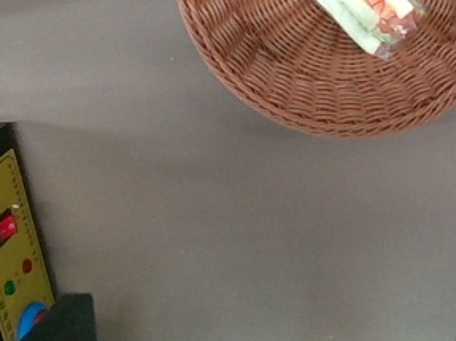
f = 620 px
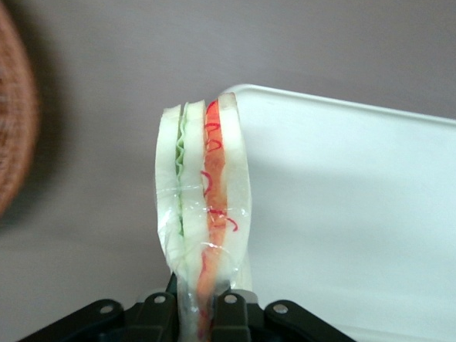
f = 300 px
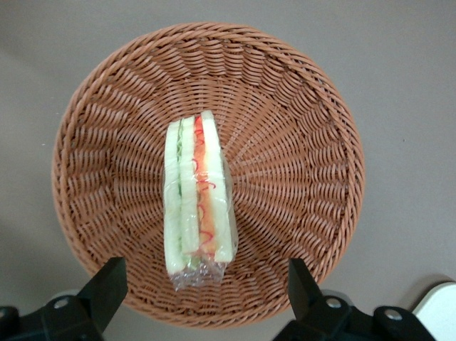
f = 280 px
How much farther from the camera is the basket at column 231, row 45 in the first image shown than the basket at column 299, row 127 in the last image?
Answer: 0.247 m
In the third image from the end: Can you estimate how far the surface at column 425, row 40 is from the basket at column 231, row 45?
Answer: 0.174 m
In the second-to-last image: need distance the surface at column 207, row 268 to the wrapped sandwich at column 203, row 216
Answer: 0.025 m
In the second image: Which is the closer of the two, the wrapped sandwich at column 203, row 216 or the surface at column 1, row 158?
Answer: the wrapped sandwich at column 203, row 216
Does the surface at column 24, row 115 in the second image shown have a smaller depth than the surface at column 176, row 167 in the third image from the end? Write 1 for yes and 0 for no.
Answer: 1
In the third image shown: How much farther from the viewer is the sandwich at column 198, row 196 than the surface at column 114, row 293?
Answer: 0.077 m
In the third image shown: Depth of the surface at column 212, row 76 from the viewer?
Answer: 0.287 m
